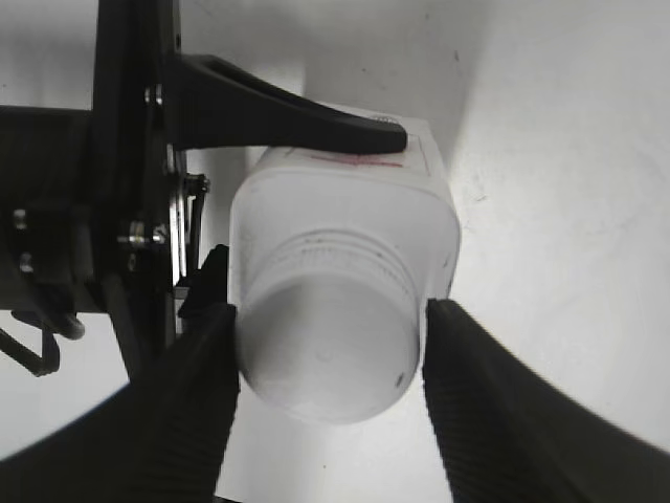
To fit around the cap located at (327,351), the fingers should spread 1.5 in.
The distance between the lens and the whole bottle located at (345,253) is 4.3 in.
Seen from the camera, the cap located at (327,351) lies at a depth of 4.2 in.
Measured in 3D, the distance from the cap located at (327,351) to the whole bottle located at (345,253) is 0.8 in.
